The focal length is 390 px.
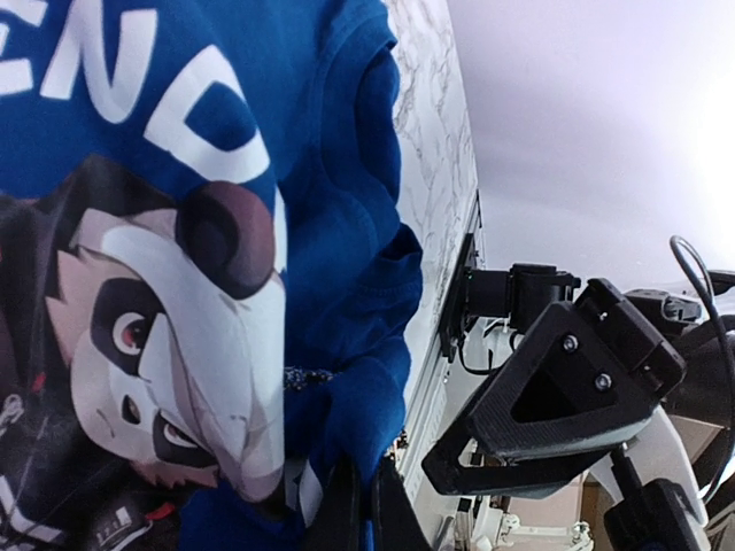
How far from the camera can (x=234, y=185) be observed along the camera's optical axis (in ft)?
0.279

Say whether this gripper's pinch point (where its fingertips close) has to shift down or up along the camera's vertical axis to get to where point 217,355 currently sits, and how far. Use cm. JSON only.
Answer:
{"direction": "up", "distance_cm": 3.2}

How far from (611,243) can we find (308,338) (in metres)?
0.678

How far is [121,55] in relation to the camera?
66mm

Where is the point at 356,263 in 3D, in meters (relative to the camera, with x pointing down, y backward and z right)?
(-0.002, -0.150, -0.003)

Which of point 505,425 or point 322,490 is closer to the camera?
point 322,490

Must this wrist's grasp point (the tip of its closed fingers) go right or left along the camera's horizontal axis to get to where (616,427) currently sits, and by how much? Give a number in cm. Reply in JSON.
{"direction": "right", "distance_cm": 9.2}

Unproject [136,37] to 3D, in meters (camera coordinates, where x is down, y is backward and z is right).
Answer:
(-0.052, -0.066, -0.051)

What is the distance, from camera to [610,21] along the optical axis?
1.280ft

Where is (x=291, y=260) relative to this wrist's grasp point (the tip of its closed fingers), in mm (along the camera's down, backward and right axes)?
(-56, -39, -25)

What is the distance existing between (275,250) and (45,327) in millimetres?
56

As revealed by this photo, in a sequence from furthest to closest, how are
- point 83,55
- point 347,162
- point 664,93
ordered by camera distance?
point 664,93, point 347,162, point 83,55

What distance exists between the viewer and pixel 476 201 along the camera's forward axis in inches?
23.32

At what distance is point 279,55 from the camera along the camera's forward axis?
12.5 cm

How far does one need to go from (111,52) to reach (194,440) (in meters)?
0.099

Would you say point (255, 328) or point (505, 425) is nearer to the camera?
point (255, 328)

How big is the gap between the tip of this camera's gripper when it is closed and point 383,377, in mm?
26

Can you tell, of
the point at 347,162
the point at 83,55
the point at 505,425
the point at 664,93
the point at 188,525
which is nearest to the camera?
the point at 83,55

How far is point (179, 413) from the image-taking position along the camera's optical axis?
3.56 inches

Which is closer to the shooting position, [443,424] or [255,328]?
[255,328]

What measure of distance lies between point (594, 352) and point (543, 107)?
0.495 meters

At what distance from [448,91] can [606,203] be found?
38.9cm

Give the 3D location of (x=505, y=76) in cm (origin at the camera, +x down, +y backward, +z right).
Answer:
(-28.2, -49.9, 20.6)

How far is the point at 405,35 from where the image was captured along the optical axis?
0.883 ft

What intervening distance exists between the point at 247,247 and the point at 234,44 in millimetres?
71

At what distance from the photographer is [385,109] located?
16.1 cm

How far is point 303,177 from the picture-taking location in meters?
0.144
